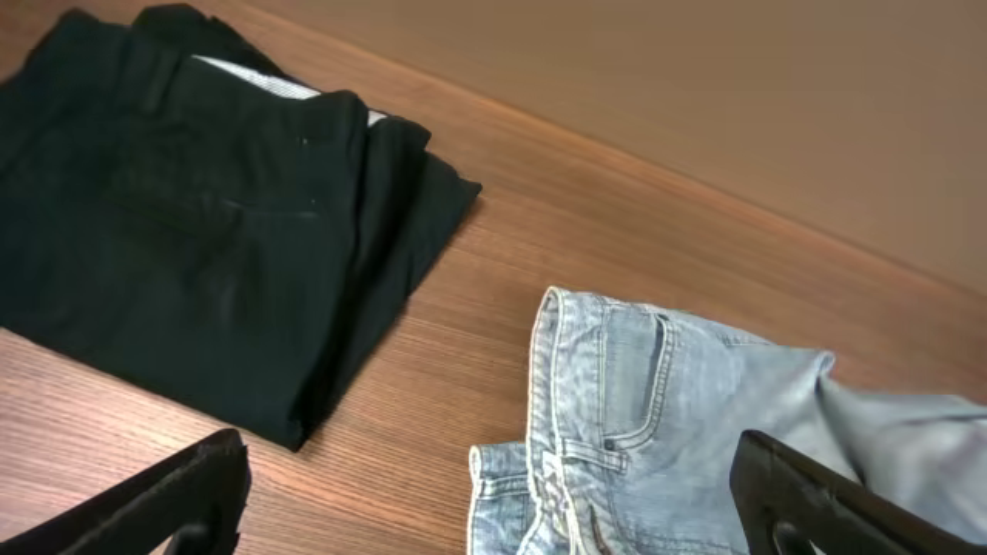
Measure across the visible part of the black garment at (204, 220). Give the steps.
Actual size ≈ 21.7 cm
Edges: (137, 384), (259, 89)
Size in the image = √((259 − 137)² + (384 − 89)²) = 319 px
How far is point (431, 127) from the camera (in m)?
0.457
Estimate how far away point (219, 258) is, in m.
0.315
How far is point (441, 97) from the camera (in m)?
0.476
